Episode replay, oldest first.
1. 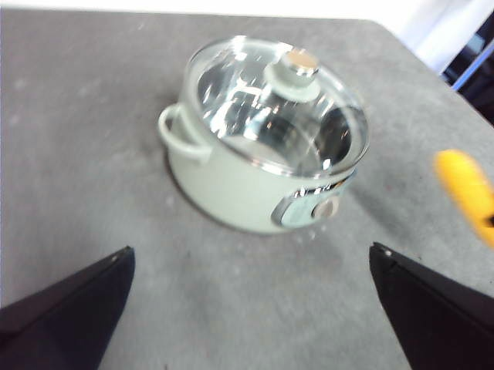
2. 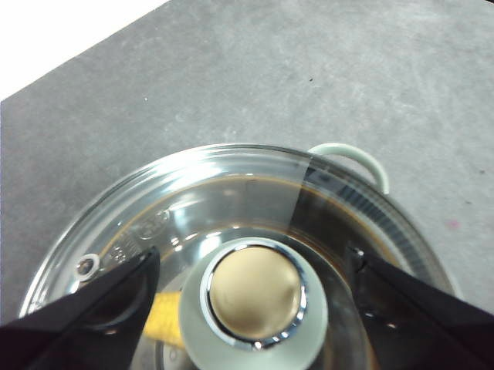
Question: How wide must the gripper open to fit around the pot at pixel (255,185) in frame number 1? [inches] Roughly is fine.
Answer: I'd estimate 8 inches.

